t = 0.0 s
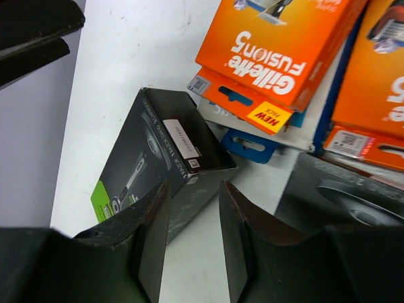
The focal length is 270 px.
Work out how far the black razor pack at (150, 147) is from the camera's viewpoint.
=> 0.227 m
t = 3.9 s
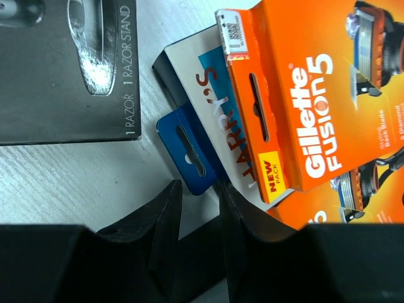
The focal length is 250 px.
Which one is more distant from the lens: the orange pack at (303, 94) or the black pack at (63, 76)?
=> the orange pack
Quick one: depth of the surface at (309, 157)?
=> 0.130 m
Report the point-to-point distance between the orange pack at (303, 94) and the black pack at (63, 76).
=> 0.109 m
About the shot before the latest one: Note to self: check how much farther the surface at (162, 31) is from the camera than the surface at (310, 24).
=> 0.177 m
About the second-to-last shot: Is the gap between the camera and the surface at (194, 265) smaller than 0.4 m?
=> yes
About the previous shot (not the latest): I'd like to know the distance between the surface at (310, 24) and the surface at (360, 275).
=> 0.176 m
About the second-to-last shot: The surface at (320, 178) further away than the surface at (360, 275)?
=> yes
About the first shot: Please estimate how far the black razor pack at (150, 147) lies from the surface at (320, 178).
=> 0.135 m
